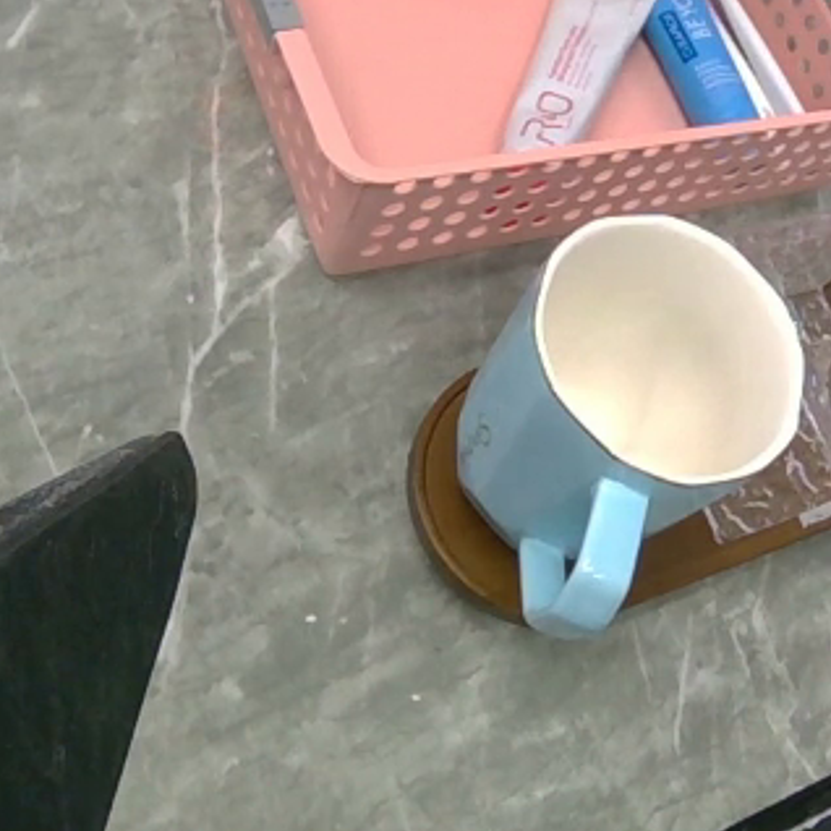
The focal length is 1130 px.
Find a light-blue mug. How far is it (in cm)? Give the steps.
Position in the image: (638, 380)
Edge pixels: (493, 523), (753, 266)
Span in pixels = √((753 − 493)² + (523 − 266)²) = 366 px
Physical span ≈ 11.4 cm
Distance from the camera = focal length × physical span ÷ span in pixels = 1130 × 11.4 ÷ 366 = 35.2 cm
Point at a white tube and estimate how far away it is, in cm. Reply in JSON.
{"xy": [602, 6], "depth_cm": 53.8}
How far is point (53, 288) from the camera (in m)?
0.401
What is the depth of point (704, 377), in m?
0.348
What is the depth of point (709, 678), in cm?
42.5
